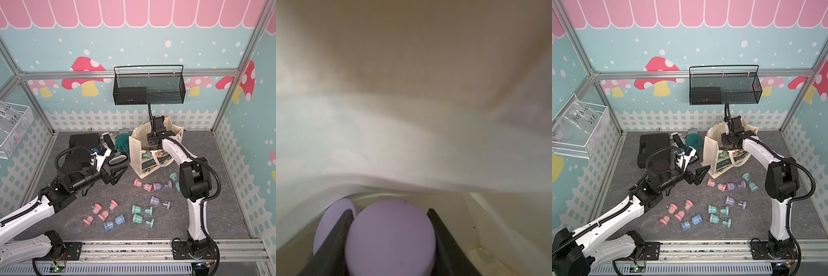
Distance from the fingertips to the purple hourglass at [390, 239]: 0.03 meters.
